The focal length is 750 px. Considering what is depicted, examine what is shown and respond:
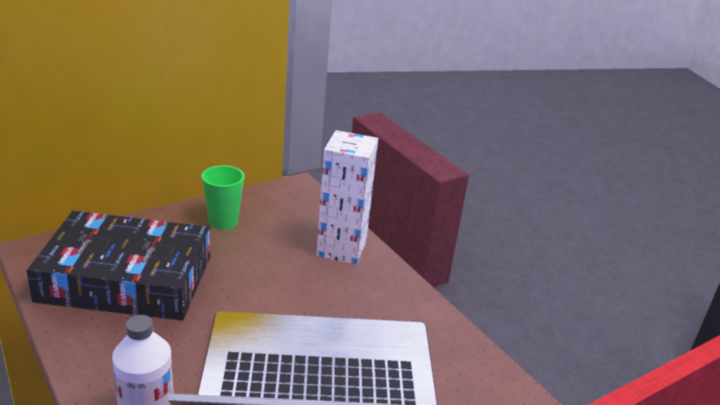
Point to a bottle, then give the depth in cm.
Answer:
(142,366), 88.2 cm

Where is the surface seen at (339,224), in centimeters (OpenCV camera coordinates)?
(-3.4, 3.7, 125.7)

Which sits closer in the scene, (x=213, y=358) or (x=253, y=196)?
(x=213, y=358)

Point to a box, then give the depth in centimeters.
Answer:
(121, 265), 112.9 centimeters

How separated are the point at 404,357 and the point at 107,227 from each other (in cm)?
52.4

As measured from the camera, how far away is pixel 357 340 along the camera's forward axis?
1110mm

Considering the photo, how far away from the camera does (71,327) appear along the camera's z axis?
1.09m

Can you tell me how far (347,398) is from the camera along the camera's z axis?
3.315ft

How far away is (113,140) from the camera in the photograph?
1411 mm

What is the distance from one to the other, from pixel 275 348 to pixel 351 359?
0.11 metres

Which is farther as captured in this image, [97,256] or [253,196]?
[253,196]

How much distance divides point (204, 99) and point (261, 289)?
46.0cm

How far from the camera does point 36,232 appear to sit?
55.76 inches

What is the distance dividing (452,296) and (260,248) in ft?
4.76

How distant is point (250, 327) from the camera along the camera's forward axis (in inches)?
43.81

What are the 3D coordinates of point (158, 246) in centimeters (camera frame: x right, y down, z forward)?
(-31.7, 6.9, 117.9)

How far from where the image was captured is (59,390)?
3.252 ft

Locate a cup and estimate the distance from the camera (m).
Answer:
(222, 196), 1.297 m

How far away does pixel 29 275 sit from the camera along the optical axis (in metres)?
1.10

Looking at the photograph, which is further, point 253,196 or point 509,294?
point 509,294
